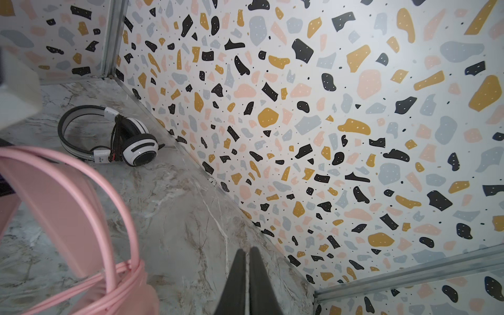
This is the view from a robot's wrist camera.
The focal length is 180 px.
In camera coordinates, the pink headset near <126, 298> has a depth of 13.0cm.
To face the pink headset near <126, 298> head-on, the hand should translate 8.8cm to the left and 5.9cm down.
